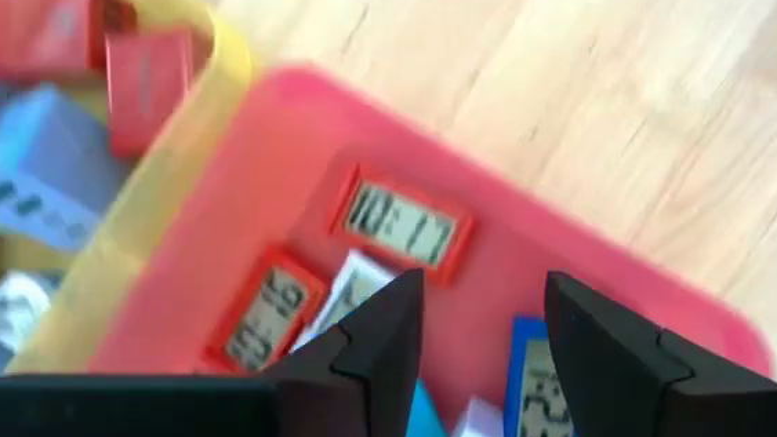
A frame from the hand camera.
Measured against the claw, the red tray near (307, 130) lies left.
To bring the tool in line with the light blue block near (61, 174), nudge it left.
Right now, the red clock near (392, 219) is 9.4 cm from the gripper tips.
Relative to where the jaws point in the wrist view, the red tray is 2.3 cm up.
